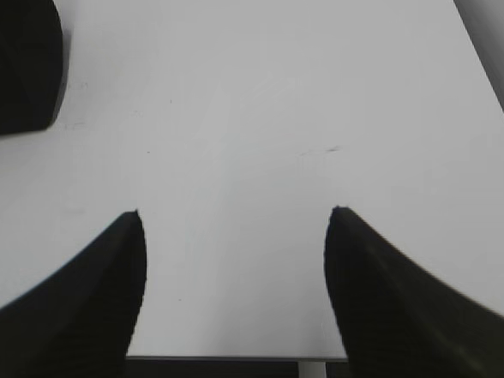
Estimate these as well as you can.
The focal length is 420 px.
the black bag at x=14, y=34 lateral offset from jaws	18.9 centimeters left
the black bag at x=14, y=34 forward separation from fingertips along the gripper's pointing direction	28.5 centimeters
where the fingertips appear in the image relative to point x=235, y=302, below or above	above
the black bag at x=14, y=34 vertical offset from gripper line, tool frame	1.7 centimeters up
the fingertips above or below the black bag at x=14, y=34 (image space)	below
